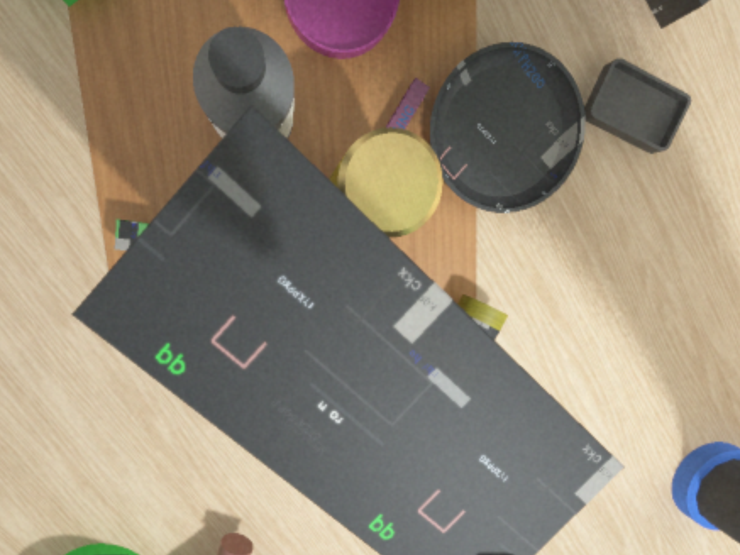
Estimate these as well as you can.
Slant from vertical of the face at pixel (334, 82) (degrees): 90
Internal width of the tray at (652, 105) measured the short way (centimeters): 4.5
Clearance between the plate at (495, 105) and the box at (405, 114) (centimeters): 0.8
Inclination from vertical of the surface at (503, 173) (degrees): 90
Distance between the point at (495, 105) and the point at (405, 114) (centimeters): 8.2
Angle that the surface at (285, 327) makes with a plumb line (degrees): 90
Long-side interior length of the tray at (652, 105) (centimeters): 7.6
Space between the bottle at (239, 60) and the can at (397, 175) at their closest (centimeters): 4.5
